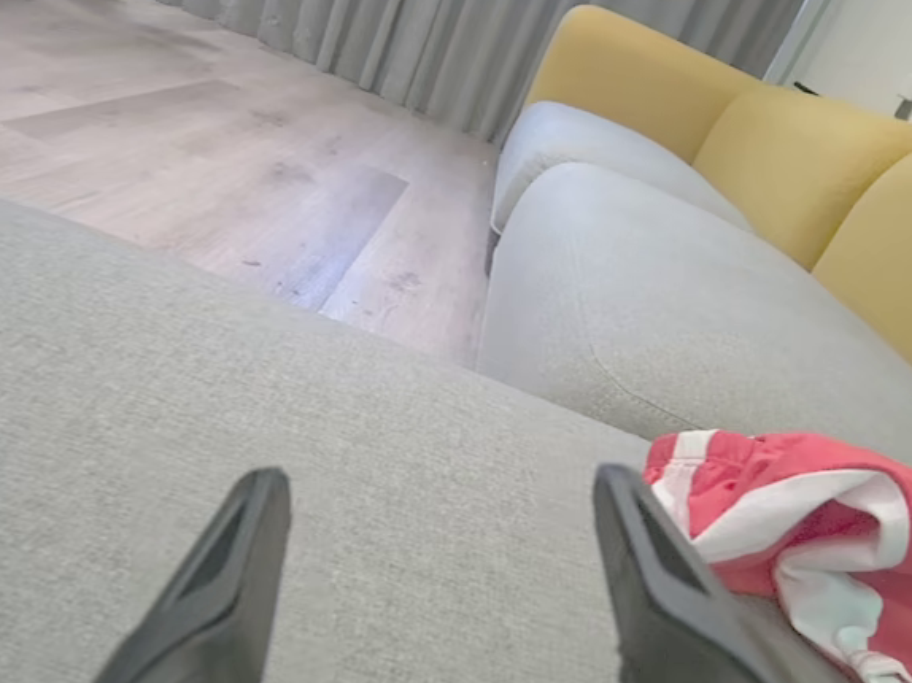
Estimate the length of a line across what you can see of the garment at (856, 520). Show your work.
True span: about 6.9 cm
Edge pixels: (786, 614), (899, 464)
Apparent span = sqrt((899 - 786)^2 + (614 - 464)^2) = 188 px
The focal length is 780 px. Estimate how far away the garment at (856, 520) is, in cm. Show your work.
Distance = focal length * true span / apparent span = 780 * 6.9 / 188 = 28.6 cm
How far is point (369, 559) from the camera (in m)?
0.246
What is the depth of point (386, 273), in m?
1.594
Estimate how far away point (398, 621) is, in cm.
22.8
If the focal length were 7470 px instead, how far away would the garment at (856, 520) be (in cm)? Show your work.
Distance = focal length * true span / apparent span = 7470 * 6.9 / 188 = 274.2 cm
